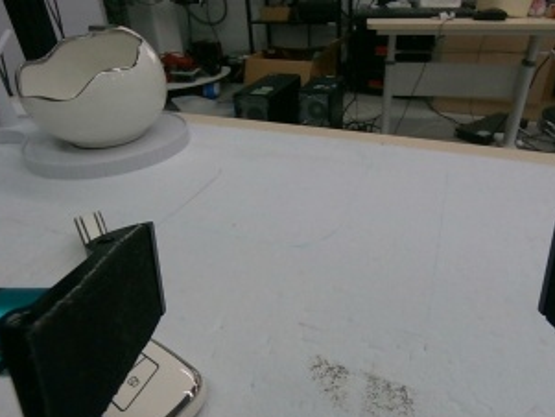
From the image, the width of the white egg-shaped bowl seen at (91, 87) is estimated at 12.7 centimeters.
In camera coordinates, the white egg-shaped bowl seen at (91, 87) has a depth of 34.7 centimeters.
